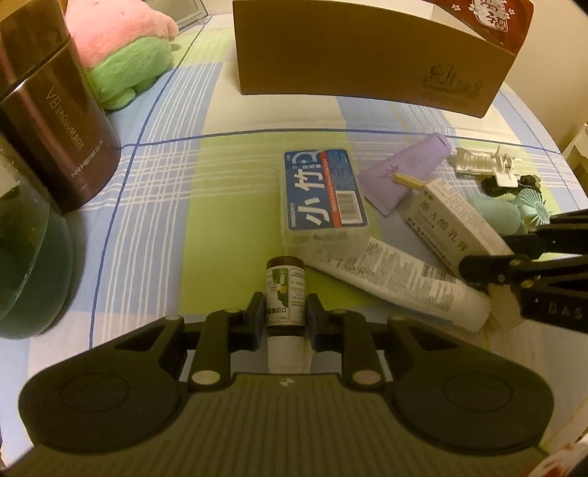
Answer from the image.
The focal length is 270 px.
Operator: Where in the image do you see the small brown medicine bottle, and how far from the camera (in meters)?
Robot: [286, 294], 0.145 m
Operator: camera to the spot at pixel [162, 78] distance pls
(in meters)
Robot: 0.311 m
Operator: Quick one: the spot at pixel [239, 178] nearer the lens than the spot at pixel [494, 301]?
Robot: no
